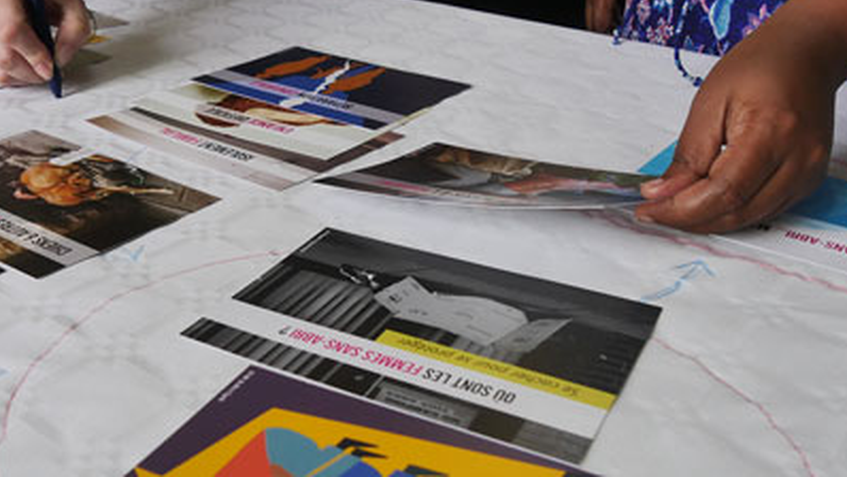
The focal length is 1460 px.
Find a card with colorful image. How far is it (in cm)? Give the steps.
Pixel: (492, 182)
Edge pixels: (318, 182), (650, 177)
Span in the image = √((650 - 318)² + (182 - 177)²) = 332 px
Real span ≈ 21.0 cm
Distance from the camera = focal length × real span / span in the image = 1460 × 21.0 / 332 = 92.3 cm
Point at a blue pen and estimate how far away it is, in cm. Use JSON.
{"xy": [39, 20], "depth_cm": 111.8}
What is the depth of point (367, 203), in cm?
91.1
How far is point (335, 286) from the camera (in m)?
0.82
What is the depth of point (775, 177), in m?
0.87
